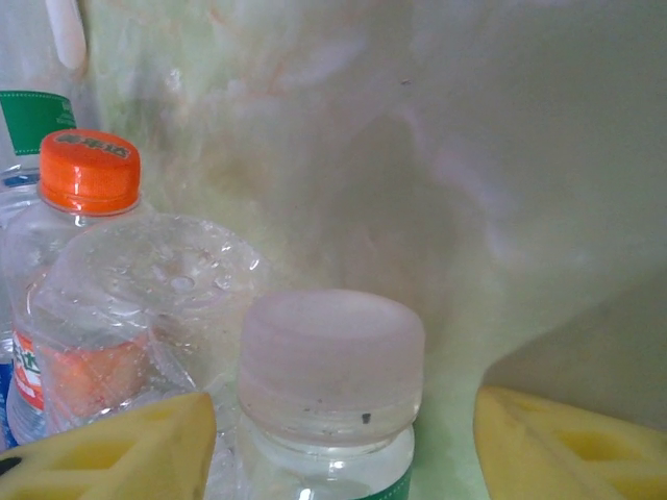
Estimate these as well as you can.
Is the white-capped bottle at (331,365) more remote from the camera than the spot at pixel (251,174)? No.
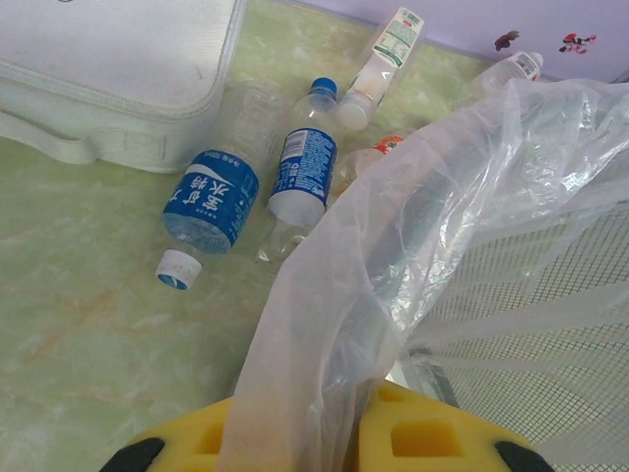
Is the spot at pixel (90,468) more remote from the camera than the spot at pixel (457,456)? Yes.
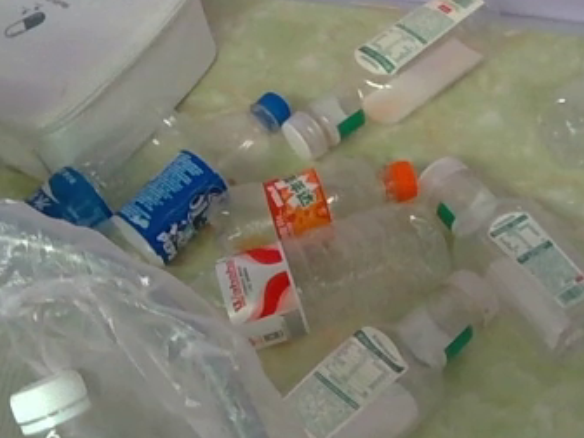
Is the spot at pixel (204,313) more remote from the camera than the spot at pixel (504,287)? No.
